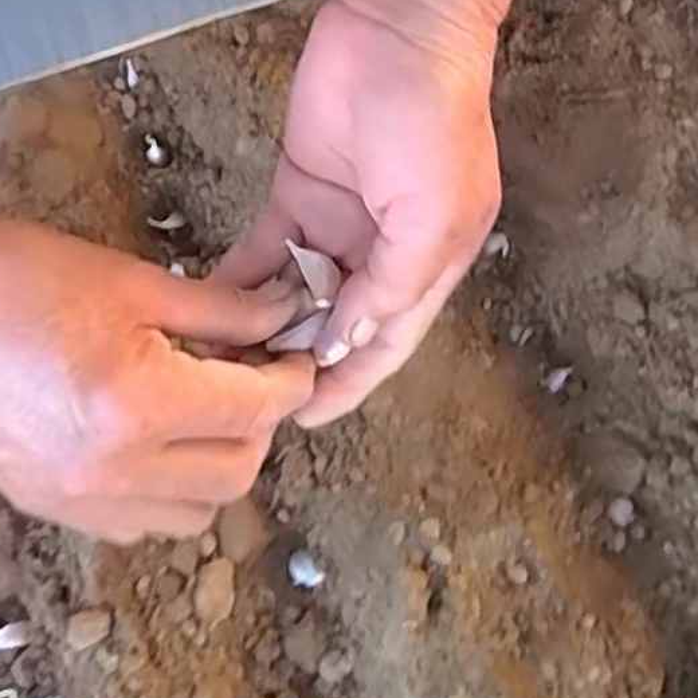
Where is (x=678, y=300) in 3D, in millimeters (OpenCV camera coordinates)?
(144, -22, 356)

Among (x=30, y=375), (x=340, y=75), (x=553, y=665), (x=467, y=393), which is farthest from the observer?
(x=467, y=393)

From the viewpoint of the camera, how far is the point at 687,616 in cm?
35.2

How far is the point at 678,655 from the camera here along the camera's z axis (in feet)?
1.163

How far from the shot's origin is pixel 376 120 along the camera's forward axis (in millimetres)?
248

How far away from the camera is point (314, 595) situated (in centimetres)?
37.5

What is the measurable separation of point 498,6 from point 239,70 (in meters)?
0.189

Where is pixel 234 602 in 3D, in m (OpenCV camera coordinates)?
(-0.049, 0.107, 0.370)

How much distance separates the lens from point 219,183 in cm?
41.2

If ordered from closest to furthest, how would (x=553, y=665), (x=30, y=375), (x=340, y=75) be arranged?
(x=30, y=375) → (x=340, y=75) → (x=553, y=665)

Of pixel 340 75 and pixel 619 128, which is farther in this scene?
pixel 619 128

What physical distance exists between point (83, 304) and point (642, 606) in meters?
0.255

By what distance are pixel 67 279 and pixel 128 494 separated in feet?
0.217

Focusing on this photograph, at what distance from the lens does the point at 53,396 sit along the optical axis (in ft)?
0.767

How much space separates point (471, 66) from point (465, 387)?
0.163 m

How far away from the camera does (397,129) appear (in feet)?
0.796

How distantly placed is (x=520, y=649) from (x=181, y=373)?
18.6cm

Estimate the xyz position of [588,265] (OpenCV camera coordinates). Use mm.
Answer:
(113, -40, 382)

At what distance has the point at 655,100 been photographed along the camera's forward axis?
1.183ft

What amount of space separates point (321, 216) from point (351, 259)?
0.75 inches

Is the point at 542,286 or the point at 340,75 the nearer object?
the point at 340,75

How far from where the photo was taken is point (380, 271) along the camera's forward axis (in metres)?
0.270

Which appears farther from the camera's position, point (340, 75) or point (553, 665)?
point (553, 665)
